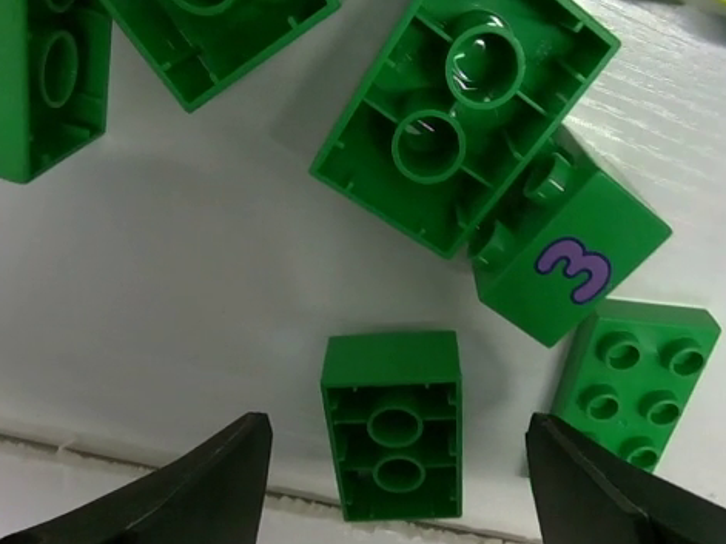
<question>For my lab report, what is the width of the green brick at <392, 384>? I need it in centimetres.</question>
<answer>Maybe 3.1 cm.</answer>
